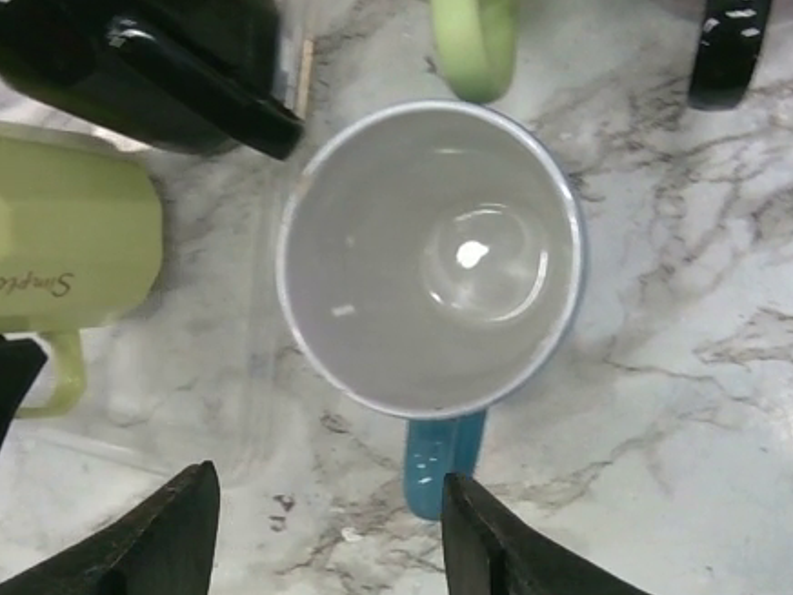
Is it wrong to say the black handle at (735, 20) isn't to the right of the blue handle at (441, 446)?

yes

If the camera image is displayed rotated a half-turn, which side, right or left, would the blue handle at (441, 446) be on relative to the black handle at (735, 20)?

right

